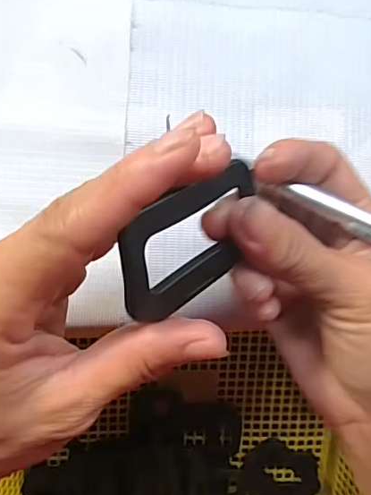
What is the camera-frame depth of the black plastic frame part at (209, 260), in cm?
15.9
